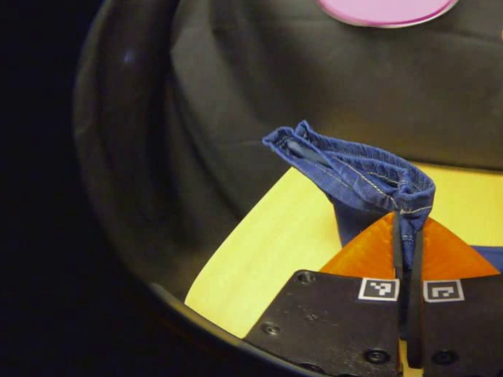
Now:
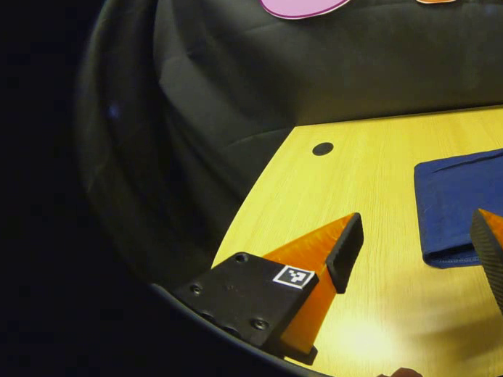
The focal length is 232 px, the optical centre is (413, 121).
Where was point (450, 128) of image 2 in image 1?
[490, 192]
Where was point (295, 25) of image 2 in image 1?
[350, 30]
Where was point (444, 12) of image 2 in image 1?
out of view
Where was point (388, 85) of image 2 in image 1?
[438, 131]
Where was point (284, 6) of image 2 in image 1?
[344, 2]
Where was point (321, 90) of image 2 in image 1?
[357, 117]
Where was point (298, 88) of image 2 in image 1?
[330, 107]
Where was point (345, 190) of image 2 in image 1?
hidden
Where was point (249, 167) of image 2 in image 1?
[245, 172]
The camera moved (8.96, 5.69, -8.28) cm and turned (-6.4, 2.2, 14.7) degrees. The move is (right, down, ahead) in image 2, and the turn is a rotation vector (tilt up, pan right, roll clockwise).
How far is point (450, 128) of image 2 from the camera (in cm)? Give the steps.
Same point in image 1: (490, 192)
Lens distortion: too large to triangulate
Estimated depth ≈ 56.9 cm
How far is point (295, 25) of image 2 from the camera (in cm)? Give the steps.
Same point in image 1: (350, 30)
Lens distortion: too large to triangulate
Estimated depth ≈ 42.6 cm
